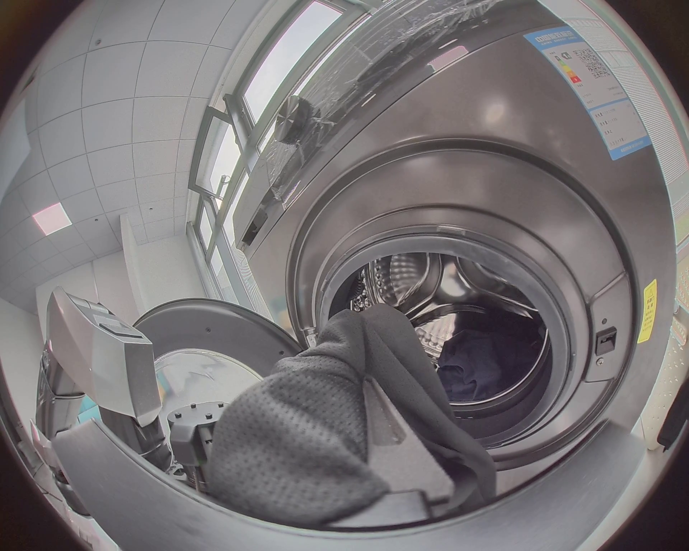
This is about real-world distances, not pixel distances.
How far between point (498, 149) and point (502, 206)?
41mm

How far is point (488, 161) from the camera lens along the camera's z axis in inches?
3.85

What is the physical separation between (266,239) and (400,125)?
0.839ft

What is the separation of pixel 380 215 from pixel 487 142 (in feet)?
0.356

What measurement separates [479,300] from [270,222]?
460 millimetres

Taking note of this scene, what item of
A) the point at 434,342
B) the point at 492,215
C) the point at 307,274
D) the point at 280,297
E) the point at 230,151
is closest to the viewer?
the point at 492,215

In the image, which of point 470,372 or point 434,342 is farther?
point 434,342

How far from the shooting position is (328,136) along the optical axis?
0.524 ft

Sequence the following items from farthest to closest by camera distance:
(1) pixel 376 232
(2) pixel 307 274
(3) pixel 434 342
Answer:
(3) pixel 434 342 → (2) pixel 307 274 → (1) pixel 376 232

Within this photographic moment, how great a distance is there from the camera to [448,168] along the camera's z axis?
0.119 meters

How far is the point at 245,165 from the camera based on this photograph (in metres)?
1.415

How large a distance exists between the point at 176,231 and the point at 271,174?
4414 millimetres

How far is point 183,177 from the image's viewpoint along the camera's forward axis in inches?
80.71

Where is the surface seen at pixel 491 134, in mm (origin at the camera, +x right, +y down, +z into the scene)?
(101, -96, 87)

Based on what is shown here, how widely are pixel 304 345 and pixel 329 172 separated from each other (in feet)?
0.962

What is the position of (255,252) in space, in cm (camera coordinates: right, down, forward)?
(-17.2, -4.5, 33.8)

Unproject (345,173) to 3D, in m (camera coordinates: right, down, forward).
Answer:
(0.001, -0.100, 0.169)

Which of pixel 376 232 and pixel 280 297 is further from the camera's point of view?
pixel 280 297

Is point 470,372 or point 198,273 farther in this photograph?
point 198,273

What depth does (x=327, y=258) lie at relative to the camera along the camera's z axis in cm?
23.3

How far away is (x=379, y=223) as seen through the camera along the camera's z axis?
0.175 m

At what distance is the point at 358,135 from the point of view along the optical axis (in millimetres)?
145

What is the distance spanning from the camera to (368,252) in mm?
186
